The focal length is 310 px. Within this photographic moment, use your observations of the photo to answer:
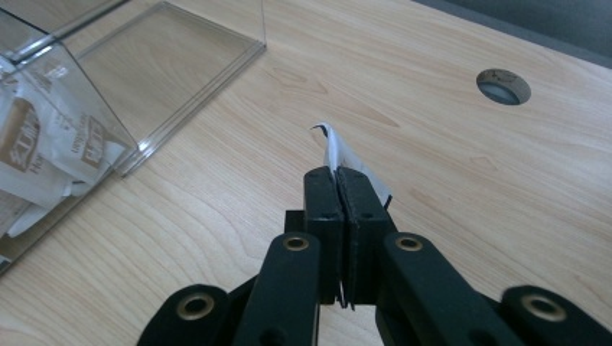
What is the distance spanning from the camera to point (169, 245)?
0.21 meters

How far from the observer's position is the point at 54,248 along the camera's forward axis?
21.3cm

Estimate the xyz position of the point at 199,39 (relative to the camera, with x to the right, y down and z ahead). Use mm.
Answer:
(-111, -140, 328)

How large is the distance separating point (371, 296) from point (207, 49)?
310 millimetres

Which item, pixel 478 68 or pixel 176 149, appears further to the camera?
pixel 478 68

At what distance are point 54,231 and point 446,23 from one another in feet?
1.35

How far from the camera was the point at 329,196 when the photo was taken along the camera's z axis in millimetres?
92

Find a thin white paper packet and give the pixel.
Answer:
[339, 154]

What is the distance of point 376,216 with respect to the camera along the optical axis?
0.08 metres

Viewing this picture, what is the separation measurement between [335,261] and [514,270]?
0.19m

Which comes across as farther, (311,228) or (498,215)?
(498,215)

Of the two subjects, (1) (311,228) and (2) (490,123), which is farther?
(2) (490,123)

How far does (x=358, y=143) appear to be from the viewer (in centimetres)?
26.1

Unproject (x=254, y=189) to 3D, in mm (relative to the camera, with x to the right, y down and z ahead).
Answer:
(-38, 13, 237)

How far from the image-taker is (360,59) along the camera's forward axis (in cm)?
31.5

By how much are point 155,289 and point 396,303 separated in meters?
0.18

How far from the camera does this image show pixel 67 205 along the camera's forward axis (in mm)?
218

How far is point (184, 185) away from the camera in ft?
0.78
